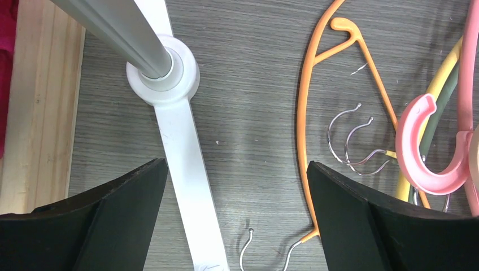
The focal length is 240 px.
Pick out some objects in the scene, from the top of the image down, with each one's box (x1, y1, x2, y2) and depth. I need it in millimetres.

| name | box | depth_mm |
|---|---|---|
| pink plastic hanger | [395, 0, 479, 216] | 187 |
| orange plastic hanger | [240, 0, 398, 271] | 227 |
| white metal rack stand | [51, 0, 229, 271] | 167 |
| wooden box | [0, 0, 85, 214] | 169 |
| yellow plastic hanger | [395, 37, 463, 208] | 220 |

